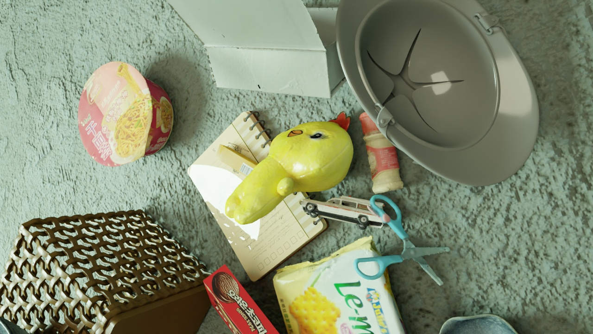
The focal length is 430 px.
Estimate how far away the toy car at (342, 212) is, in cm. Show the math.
Edges: (302, 208), (379, 216)
Actual size ~ 10.4 cm
Size in pixels = sqrt((379 - 302)**2 + (216 - 208)**2) = 77 px
Depth = focal length * actual size / size in pixels = 430 * 10.4 / 77 = 58.1 cm
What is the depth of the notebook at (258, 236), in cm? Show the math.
Edges: (219, 135), (292, 255)
Actual size ~ 21.7 cm
Size in pixels = sqrt((292 - 219)**2 + (255 - 135)**2) = 140 px
Depth = focal length * actual size / size in pixels = 430 * 21.7 / 140 = 66.7 cm
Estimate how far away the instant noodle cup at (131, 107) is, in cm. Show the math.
Edges: (119, 61), (119, 165)
Actual size ~ 18.4 cm
Size in pixels = 165 - 61 = 104 px
Depth = focal length * actual size / size in pixels = 430 * 18.4 / 104 = 76.1 cm
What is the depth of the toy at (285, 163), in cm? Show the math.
Edges: (225, 203), (353, 147)
Actual size ~ 18.4 cm
Size in pixels = sqrt((353 - 225)**2 + (203 - 147)**2) = 140 px
Depth = focal length * actual size / size in pixels = 430 * 18.4 / 140 = 56.5 cm
